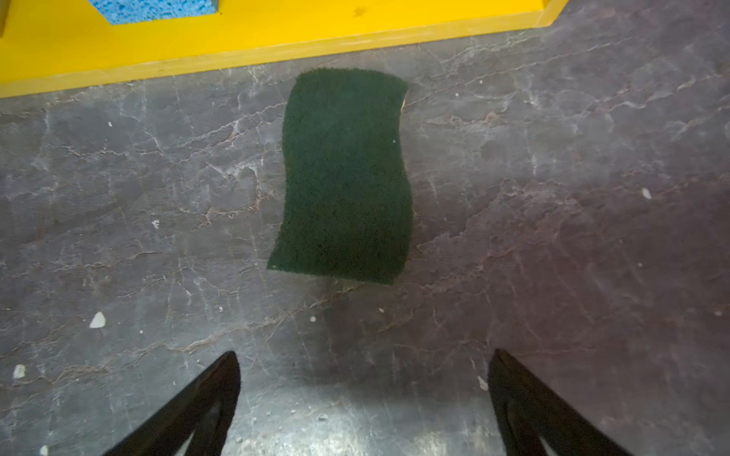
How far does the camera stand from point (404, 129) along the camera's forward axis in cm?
16.4

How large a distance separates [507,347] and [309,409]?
0.355 ft

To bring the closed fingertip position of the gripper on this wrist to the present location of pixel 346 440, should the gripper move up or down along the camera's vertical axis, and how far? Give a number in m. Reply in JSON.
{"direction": "down", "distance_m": 0.054}

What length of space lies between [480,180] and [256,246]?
0.458 feet

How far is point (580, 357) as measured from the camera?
0.435 ft

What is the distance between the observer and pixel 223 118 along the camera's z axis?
17.2cm

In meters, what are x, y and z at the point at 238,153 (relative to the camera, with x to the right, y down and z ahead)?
(-0.078, -0.041, 0.167)

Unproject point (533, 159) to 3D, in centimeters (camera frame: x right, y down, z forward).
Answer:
(10.6, -3.5, 15.6)

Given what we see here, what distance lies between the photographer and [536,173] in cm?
15.4

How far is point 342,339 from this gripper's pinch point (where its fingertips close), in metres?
0.047

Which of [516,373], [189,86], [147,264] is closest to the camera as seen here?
[516,373]

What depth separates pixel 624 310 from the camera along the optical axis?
0.447 feet

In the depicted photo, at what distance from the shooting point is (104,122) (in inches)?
6.95

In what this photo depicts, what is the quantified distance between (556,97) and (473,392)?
0.568 feet

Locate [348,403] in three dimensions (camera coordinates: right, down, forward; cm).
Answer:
(-0.6, 8.9, 13.3)

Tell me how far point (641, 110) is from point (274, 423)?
0.900 ft

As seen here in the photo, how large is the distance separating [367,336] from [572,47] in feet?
0.716

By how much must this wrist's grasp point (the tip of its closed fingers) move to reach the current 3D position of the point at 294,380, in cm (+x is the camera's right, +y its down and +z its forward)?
(-3.3, 2.9, 4.3)

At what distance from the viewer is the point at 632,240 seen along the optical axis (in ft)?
0.470

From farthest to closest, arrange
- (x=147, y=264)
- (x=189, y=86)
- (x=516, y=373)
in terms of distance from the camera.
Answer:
(x=189, y=86)
(x=147, y=264)
(x=516, y=373)

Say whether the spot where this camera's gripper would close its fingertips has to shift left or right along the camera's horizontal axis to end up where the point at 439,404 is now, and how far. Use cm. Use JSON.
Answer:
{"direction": "right", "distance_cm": 4.2}

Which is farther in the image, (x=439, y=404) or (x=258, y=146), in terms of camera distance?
(x=258, y=146)

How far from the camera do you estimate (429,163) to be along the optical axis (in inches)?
6.25

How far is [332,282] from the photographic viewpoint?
147 mm

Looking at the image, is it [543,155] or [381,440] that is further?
[543,155]

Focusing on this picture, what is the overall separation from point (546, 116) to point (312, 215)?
156 millimetres

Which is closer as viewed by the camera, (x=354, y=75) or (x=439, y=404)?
(x=439, y=404)
